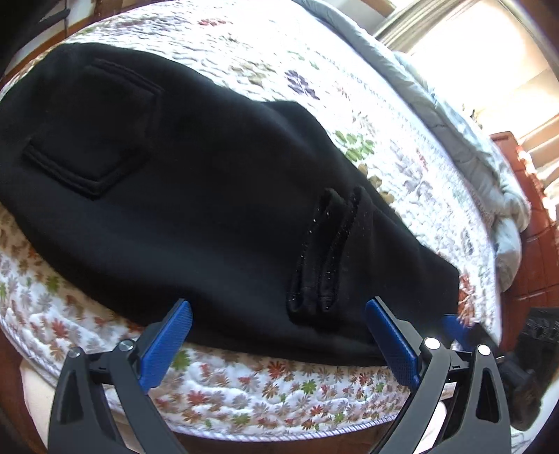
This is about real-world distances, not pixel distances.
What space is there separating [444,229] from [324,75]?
39.4cm

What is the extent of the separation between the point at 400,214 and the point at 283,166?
200mm

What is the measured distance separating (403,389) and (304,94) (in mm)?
409

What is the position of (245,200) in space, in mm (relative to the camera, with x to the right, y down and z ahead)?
(-23, -24, 140)

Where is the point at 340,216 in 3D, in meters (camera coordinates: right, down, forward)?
(0.047, -0.017, 0.161)

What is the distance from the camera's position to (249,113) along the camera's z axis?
13.7cm

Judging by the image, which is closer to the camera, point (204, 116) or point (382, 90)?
point (204, 116)

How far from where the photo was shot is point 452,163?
62.3 centimetres

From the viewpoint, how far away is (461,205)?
1.587 ft

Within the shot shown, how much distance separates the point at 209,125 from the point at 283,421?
22.2 centimetres

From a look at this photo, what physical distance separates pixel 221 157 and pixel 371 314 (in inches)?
5.28

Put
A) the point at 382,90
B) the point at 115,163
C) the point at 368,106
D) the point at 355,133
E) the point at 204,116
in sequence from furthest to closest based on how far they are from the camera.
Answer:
the point at 382,90 > the point at 368,106 > the point at 355,133 > the point at 204,116 > the point at 115,163

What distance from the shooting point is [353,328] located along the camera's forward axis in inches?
5.89

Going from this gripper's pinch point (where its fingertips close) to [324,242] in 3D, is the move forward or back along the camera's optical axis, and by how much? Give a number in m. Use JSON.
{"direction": "forward", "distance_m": 0.026}

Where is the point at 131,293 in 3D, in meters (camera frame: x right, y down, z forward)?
(-0.080, 0.030, 0.093)

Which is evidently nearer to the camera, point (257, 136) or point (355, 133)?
point (257, 136)

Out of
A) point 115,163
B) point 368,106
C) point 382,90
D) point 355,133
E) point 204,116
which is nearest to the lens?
point 115,163

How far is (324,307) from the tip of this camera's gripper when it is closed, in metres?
0.034

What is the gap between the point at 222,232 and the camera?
13.0cm

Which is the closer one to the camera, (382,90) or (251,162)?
(251,162)

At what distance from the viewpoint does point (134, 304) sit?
9.4cm

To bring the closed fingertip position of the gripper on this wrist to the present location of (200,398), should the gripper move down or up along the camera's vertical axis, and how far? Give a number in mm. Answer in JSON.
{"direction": "down", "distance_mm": 63}

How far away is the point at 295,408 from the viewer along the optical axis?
12.3 centimetres

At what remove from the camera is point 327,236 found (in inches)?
6.20

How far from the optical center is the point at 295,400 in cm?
12.5

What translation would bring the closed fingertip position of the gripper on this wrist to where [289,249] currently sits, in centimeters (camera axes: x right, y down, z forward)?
(0.7, -2.7, 1.8)

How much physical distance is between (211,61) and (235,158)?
18.2 centimetres
